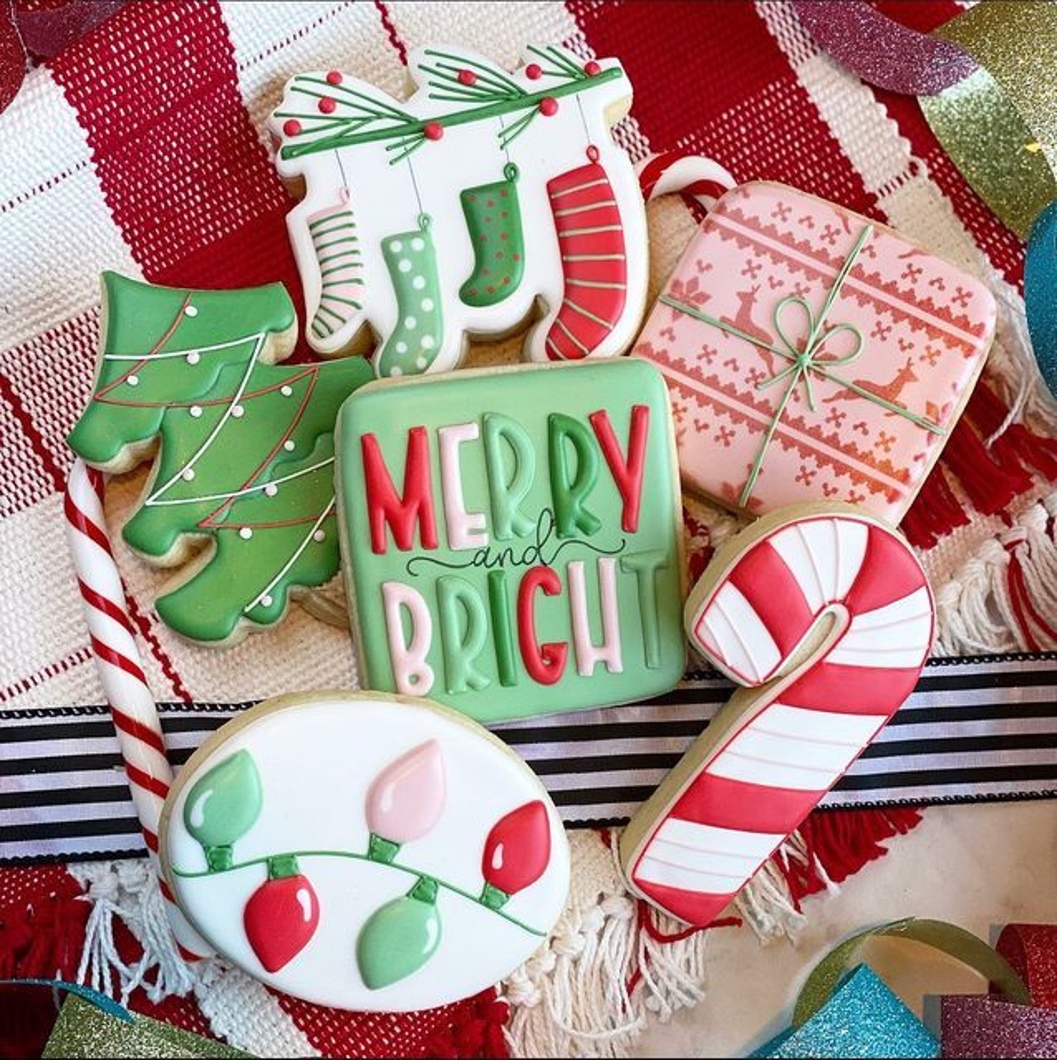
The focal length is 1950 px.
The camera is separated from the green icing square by 453 millimeters.
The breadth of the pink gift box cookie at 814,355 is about 76 millimeters.
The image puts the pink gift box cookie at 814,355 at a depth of 464 millimeters.
